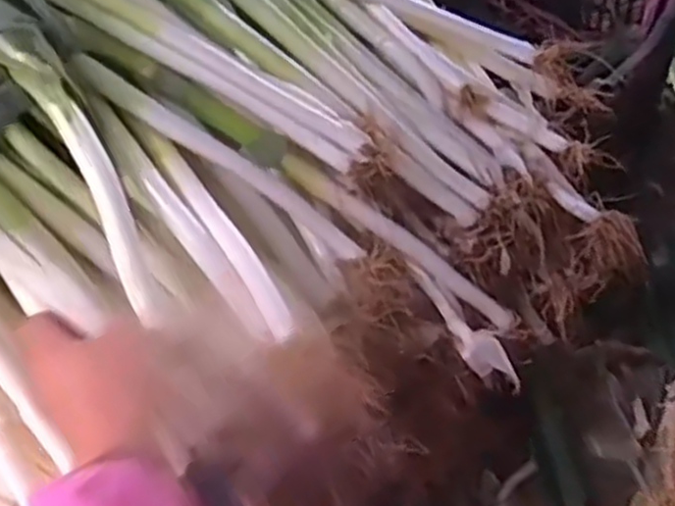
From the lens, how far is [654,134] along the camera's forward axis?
1.158 metres

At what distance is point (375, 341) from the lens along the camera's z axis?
706mm

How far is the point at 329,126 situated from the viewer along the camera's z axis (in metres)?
0.732

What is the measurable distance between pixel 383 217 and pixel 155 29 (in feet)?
0.903

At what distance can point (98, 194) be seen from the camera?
2.101ft

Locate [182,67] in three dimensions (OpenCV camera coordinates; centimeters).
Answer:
(-14.1, -17.5, 74.7)

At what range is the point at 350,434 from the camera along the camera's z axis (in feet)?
2.157

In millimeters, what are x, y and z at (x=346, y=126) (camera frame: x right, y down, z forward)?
(11, -120, 733)

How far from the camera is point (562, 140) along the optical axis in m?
0.848

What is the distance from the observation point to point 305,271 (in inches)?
29.42

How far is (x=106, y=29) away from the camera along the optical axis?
738mm

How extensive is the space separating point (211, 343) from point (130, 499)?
9.84 inches

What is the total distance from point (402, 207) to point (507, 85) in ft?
0.802

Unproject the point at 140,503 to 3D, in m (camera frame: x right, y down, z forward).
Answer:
(-0.102, 0.132, 0.435)

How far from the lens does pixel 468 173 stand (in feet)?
2.664
